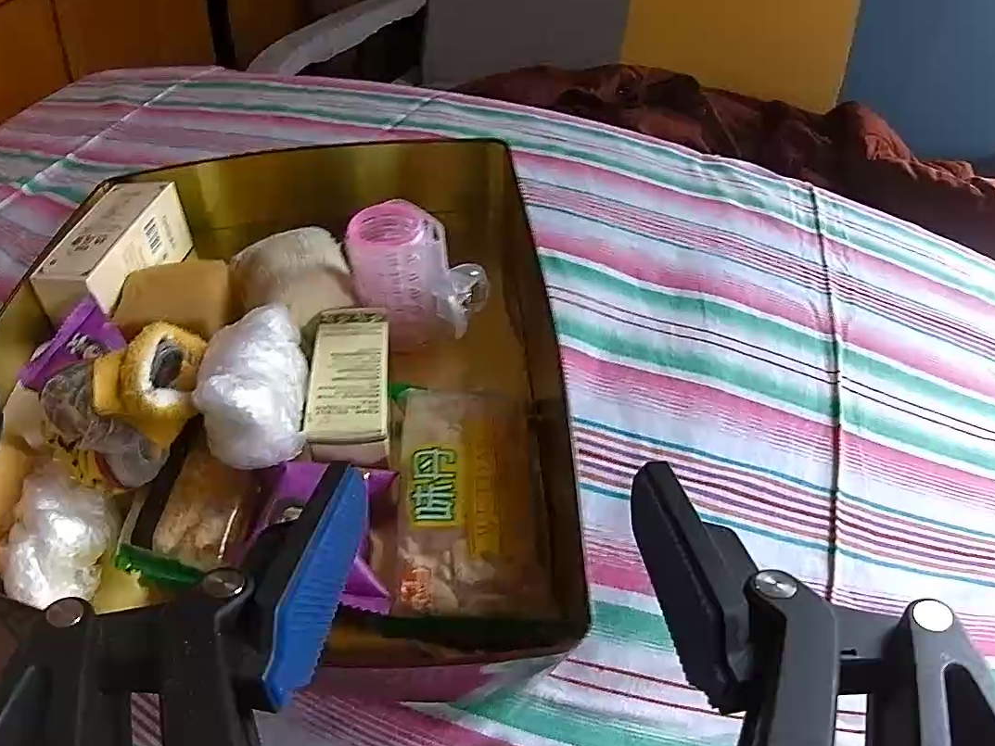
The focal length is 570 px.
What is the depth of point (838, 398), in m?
0.26
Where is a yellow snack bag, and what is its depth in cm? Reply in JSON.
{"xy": [460, 488], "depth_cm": 19.2}
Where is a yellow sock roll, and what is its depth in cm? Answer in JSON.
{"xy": [159, 368], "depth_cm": 18.8}
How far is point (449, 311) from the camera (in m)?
0.25
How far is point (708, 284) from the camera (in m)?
0.32
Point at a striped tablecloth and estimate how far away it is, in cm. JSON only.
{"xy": [835, 396], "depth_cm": 26.4}
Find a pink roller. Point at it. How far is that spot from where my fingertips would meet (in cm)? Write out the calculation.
Where the fingertips would meet: pixel (501, 476), depth ≈ 12.9 cm
Pink roller: pixel (400, 257), depth ≈ 23.6 cm
Ahead = object depth − fingertip depth = 23.6 − 12.9 = 10.7 cm
Right of the fingertips ≈ -4.2 cm
Down from the fingertips ≈ -6.2 cm
Distance = √(ahead² + right² + down²) = √(10.7² + (-4.2)² + (-6.2)²) = 13.1 cm
